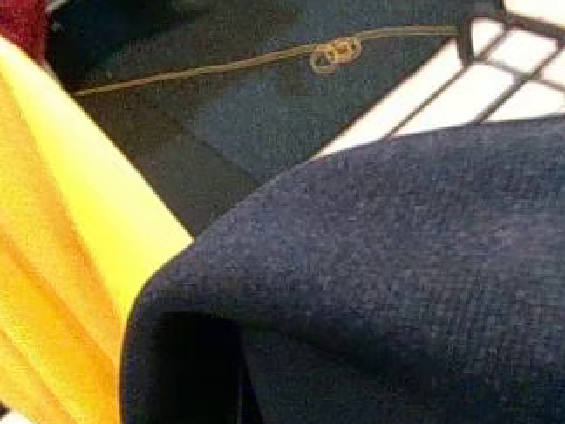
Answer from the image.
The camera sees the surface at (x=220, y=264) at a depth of 7.5 centimeters.
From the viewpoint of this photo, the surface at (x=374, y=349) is 6.4 centimeters away.
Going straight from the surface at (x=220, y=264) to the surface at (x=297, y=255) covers 1.0 centimeters.
